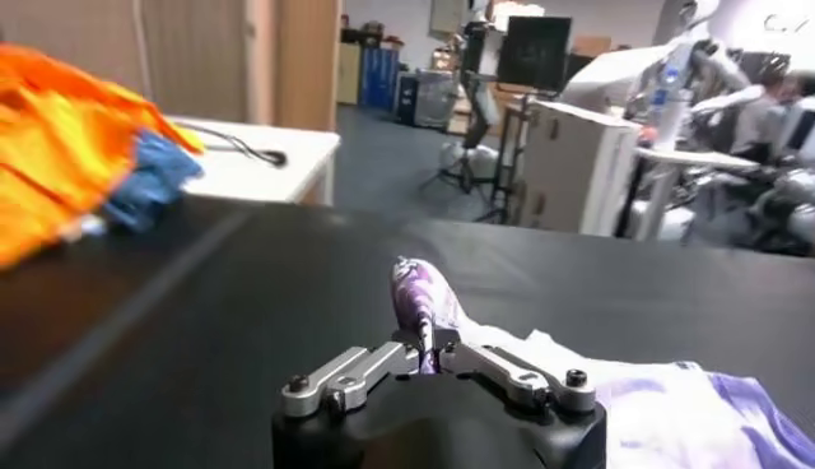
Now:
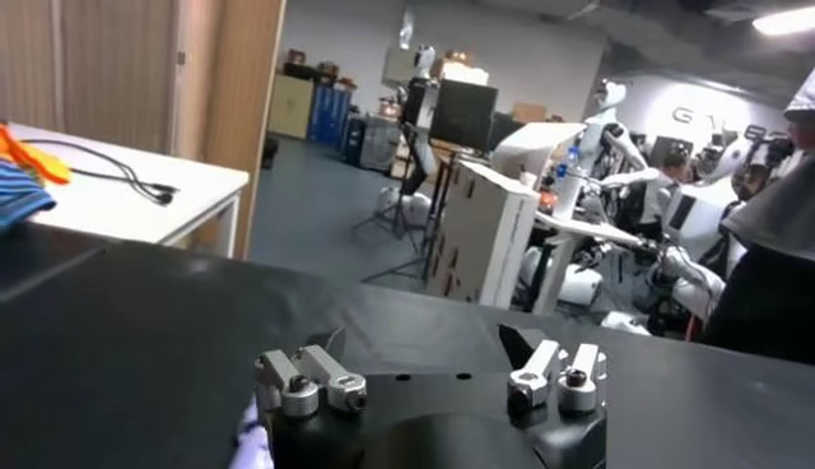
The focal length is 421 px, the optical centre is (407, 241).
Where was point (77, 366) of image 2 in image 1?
[281, 311]
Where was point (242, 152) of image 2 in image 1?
[313, 119]
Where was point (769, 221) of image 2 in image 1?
out of view
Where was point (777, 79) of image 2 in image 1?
out of view
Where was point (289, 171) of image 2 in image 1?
[348, 137]
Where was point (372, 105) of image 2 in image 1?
[421, 60]
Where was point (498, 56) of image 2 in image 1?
out of view
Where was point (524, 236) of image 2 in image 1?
[623, 172]
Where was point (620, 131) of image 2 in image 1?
[715, 48]
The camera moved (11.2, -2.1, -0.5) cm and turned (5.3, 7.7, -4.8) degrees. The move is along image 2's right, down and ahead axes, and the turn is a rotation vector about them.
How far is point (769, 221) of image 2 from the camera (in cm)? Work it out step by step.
Match in image 1: out of view, so can't triangulate
Depth ≈ 101.9 cm
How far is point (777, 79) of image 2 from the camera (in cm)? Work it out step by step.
Match in image 1: out of view, so can't triangulate
Depth ≈ 573.3 cm
